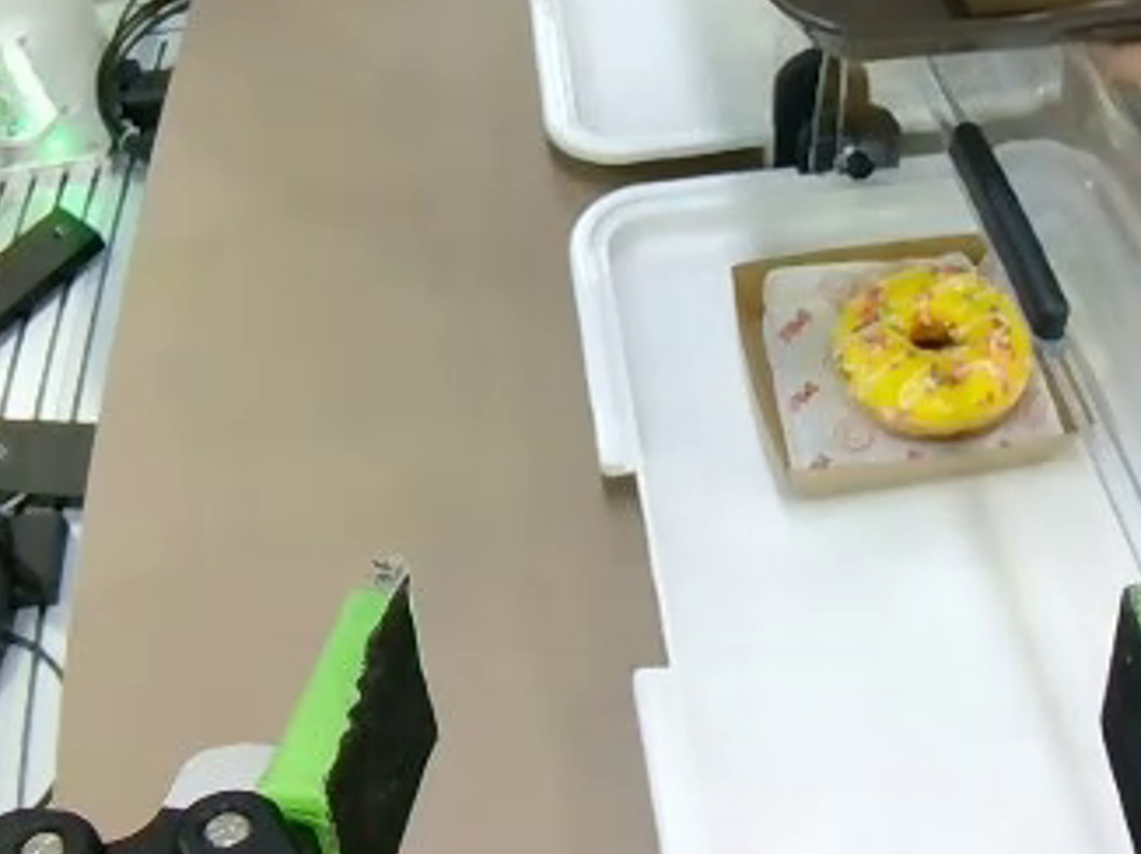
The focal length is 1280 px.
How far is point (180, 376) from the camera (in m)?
0.62
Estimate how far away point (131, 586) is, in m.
0.54
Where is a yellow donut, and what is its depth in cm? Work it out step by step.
Pixel: (929, 344)
Edges: (834, 350), (1030, 350)
Size in the image = 1030 - 834 = 196 px
Real size ≈ 9.2 cm
Depth = focal length × real size / size in the image = 1280 × 9.2 / 196 = 60.1 cm
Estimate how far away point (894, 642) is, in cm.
51.0
